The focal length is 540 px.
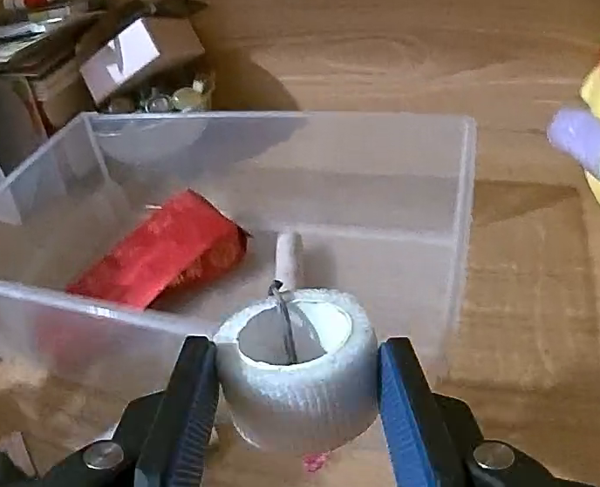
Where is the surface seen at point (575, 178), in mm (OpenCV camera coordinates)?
(189, -43, 334)

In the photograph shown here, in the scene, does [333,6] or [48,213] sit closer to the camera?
[48,213]

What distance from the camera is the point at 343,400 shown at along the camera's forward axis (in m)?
0.111

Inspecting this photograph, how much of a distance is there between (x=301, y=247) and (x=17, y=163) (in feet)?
0.787

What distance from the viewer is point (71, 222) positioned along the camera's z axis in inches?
13.26

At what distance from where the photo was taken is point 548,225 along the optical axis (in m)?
0.303

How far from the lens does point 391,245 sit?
12.15 inches

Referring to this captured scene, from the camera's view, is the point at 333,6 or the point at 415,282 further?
the point at 333,6

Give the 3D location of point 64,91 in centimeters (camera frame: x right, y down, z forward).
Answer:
(-18.5, -11.9, 38.3)

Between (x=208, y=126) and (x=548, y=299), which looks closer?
(x=548, y=299)

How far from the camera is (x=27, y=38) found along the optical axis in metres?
0.341

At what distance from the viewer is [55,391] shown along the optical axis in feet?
0.852

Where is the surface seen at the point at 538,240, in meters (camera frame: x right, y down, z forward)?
(0.140, -0.001, 0.295)

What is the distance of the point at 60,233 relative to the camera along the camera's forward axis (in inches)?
12.88

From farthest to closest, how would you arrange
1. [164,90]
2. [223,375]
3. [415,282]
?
1. [164,90]
2. [415,282]
3. [223,375]

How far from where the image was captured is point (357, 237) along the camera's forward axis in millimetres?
319

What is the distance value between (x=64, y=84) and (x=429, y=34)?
11.06 inches

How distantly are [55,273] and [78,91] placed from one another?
16.1cm

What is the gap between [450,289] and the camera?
0.178 meters

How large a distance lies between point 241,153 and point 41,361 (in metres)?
0.168

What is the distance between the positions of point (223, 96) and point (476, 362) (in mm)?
313

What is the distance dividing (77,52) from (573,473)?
0.395m

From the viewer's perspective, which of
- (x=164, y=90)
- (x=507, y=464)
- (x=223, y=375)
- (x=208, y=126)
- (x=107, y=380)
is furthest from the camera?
(x=164, y=90)
